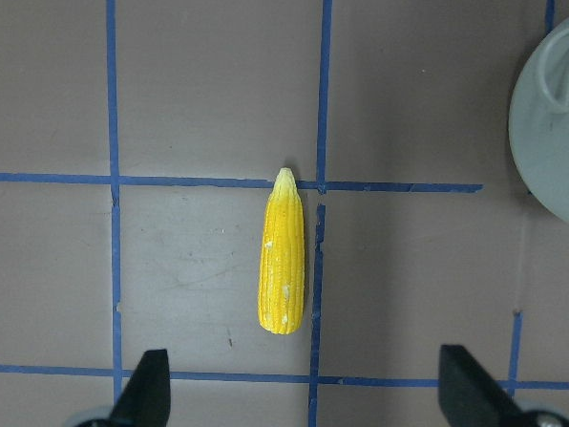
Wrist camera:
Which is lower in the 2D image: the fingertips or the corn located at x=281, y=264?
the fingertips

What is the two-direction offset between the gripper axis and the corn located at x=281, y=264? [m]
0.001 to the right, 0.046 down

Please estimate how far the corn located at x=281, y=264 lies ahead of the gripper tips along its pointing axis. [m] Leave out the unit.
0.305

